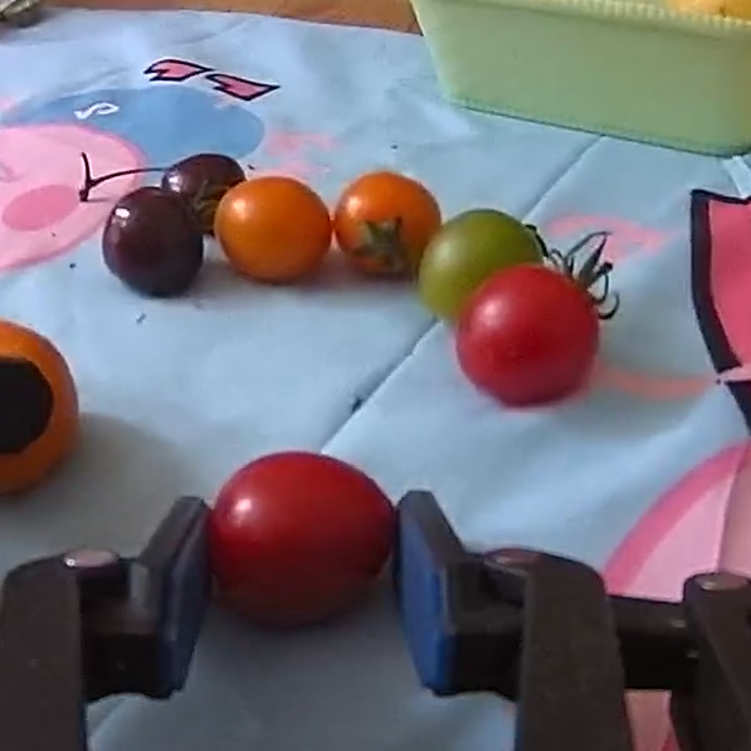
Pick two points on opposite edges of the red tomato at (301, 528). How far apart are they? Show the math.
Actual size ≈ 2.6 cm
Edge pixels: (301, 452), (301, 625)
Size in pixels = 625 − 452 = 173 px
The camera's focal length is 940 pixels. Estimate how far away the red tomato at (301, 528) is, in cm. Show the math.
Distance from the camera = focal length × actual size / size in pixels = 940 × 2.6 / 173 = 14.1 cm
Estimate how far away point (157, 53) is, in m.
0.475
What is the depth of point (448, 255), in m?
0.221
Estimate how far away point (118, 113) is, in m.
0.394
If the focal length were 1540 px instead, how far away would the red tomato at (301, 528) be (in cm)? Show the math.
Distance from the camera = focal length × actual size / size in pixels = 1540 × 2.6 / 173 = 23.1 cm
